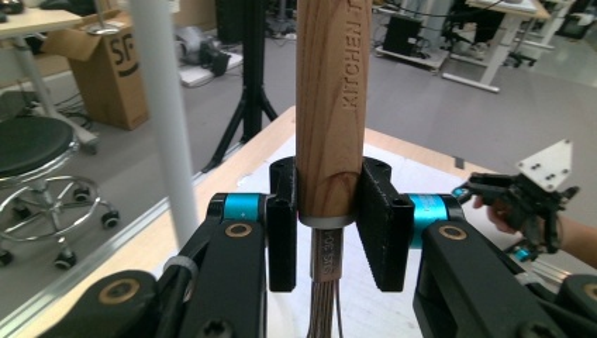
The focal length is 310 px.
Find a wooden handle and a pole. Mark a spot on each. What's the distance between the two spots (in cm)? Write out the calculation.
Wooden handle: at (331, 106), depth ≈ 7.9 cm
Pole: at (165, 114), depth ≈ 17.2 cm
Difference in the image plane ≈ 8.5 cm
Depth difference = 17.2 - 7.9 = 9.3 cm
Distance = √(difference in the image plane² + depth difference²) = √(8.5² + 9.3²) = 12.6 cm
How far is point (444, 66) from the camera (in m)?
3.060
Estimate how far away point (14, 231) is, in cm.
113.7
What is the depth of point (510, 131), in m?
2.166
